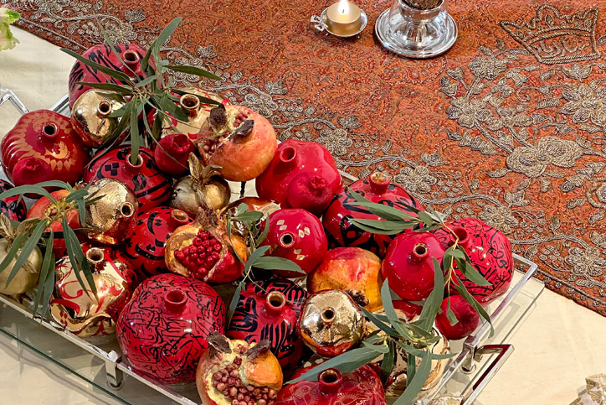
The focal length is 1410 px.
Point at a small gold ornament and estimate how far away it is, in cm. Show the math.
Location: (2, 252)
Endpoints: (6, 215), (12, 295)
Apparent span = √((12 − 6)² + (295 − 215)²) = 80 px
True span ≈ 7.5 cm
Distance = focal length × true span / apparent span = 1410 × 7.5 / 80 = 132.2 cm
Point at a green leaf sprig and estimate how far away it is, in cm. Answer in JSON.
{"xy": [41, 237], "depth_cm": 132.4}
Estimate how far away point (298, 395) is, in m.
1.259
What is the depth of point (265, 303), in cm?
129.4
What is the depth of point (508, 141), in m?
1.665
